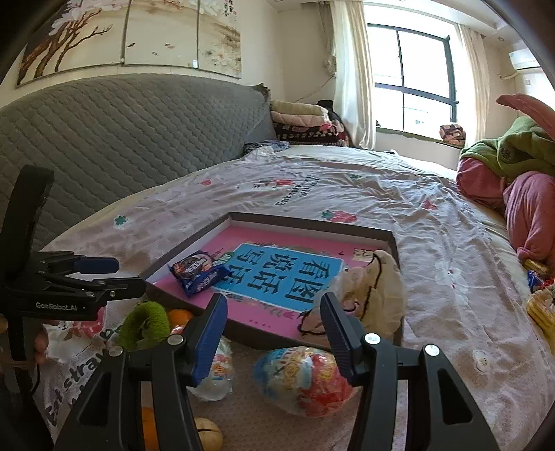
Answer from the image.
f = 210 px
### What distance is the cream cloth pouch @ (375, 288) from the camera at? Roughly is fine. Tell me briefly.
The depth is 6 inches.

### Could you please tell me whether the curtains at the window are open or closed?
They are open.

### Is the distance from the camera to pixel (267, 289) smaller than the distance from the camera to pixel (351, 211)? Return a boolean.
True

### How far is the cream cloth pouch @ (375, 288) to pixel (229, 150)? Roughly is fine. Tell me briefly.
Roughly 50 inches in a straight line.

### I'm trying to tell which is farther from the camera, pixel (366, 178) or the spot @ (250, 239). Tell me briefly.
My answer is pixel (366, 178).

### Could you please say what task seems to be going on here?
Items on and around a tray on a bed seem to be getting picked up or sorted with a gripper.

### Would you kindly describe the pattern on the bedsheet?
The pale bedsheet has a printed floral pattern with some reddish flowers.

